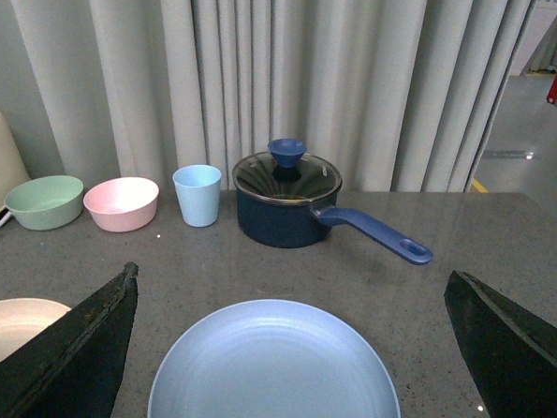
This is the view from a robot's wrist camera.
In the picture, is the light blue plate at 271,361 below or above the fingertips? Below.
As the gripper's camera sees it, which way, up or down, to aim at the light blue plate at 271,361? Down.
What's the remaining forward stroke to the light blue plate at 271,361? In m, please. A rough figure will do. 0.17 metres.
